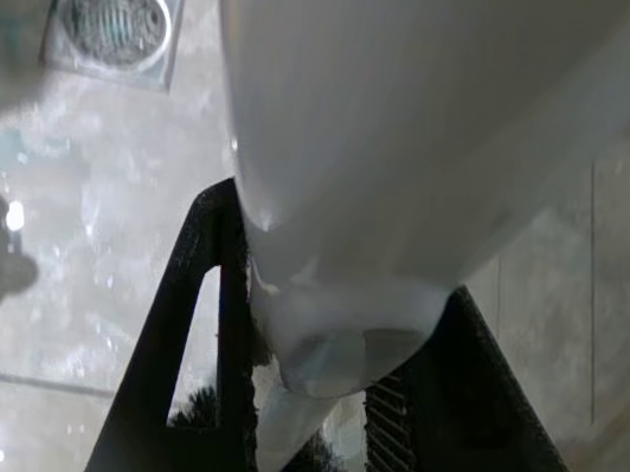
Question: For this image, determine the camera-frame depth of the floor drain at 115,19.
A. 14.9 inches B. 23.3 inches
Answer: B

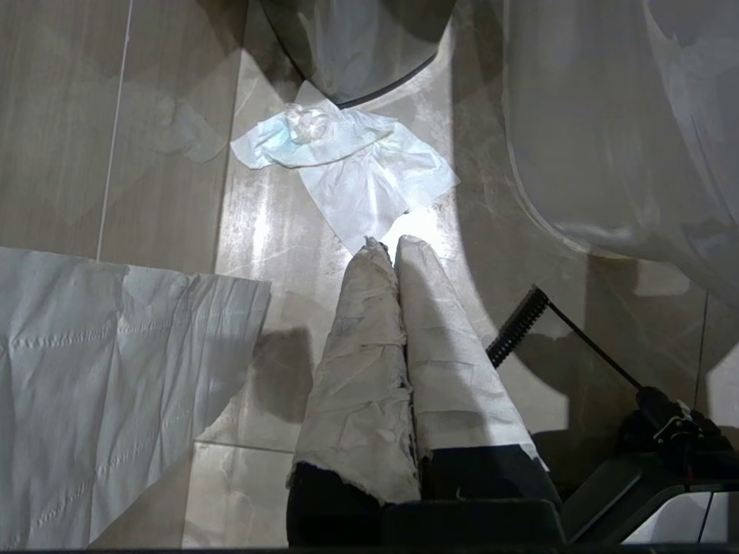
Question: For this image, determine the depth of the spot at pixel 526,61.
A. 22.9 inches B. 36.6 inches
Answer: A

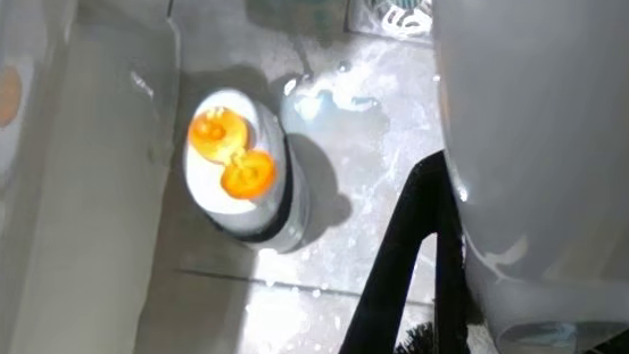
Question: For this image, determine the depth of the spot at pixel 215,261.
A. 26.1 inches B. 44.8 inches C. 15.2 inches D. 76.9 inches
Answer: A

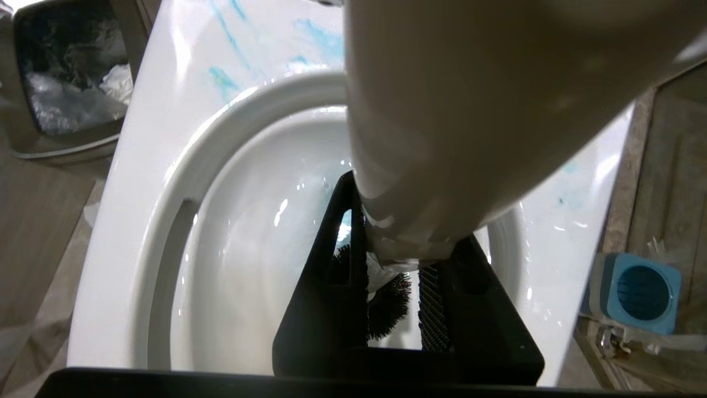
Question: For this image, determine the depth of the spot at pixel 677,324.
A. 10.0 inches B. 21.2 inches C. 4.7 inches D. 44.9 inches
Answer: B

